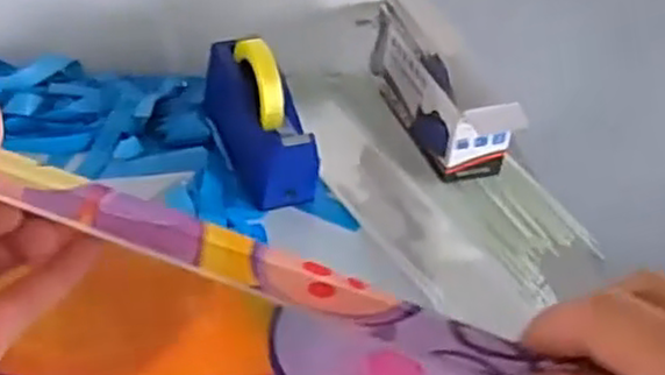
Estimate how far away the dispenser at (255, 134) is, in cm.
97.5
